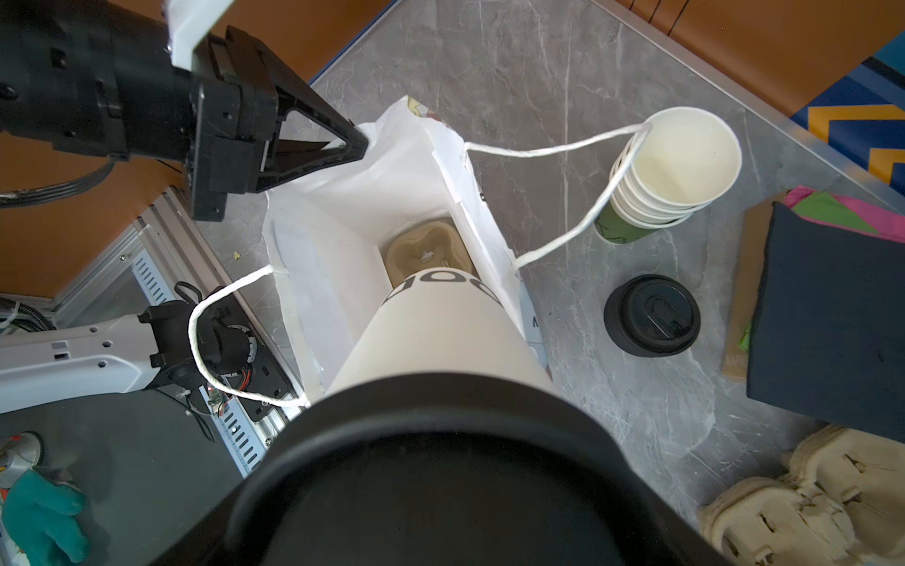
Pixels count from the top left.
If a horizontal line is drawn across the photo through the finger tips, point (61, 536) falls below it.
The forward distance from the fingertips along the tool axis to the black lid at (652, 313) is 23 centimeters.
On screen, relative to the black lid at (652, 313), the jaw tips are lower.
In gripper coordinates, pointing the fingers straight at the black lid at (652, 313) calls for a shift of 24 centimeters right and 11 centimeters down.
